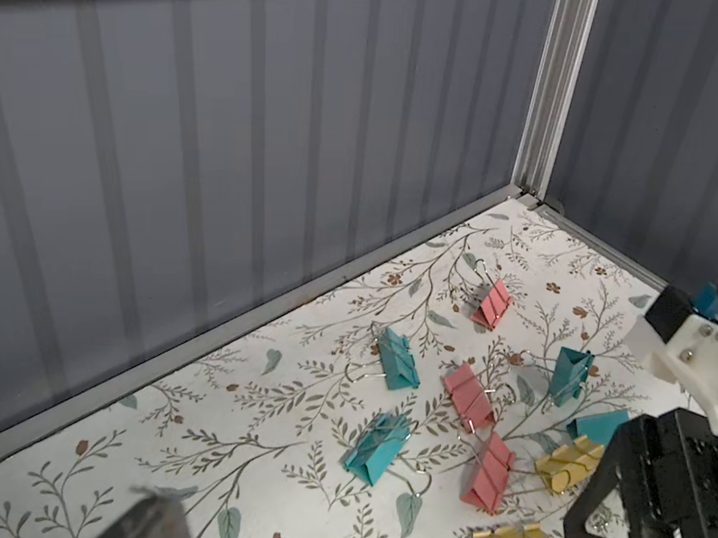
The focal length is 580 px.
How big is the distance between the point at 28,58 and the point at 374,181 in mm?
330

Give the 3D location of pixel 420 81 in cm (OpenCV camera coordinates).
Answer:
(6.4, -18.1, 57.3)

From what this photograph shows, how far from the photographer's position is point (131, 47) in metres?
0.385

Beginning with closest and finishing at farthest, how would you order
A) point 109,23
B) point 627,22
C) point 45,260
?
point 109,23
point 45,260
point 627,22

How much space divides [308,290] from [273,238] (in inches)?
2.82

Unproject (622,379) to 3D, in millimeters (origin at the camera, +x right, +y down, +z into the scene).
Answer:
(247, 96, 522)

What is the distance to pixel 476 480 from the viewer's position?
0.422m

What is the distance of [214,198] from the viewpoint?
0.493 m

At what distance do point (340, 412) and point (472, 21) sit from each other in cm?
38.5

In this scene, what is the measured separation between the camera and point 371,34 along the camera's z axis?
1.646 ft

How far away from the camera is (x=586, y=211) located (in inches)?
30.06

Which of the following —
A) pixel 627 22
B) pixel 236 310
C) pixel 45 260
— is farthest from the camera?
pixel 627 22

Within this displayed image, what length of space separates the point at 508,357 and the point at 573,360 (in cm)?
6.7

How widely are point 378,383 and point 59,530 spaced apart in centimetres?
22.7

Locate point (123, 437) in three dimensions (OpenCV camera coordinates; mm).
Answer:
(-161, 108, 460)

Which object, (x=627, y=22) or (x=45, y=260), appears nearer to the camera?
(x=45, y=260)

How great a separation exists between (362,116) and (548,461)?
0.326 m

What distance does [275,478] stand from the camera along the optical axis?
441 millimetres

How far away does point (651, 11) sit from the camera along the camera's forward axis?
1.959 ft

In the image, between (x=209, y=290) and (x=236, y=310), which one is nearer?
(x=209, y=290)

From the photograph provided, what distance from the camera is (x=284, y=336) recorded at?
1.762 feet

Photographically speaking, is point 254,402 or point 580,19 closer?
point 254,402

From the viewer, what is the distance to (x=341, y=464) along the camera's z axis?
450 mm
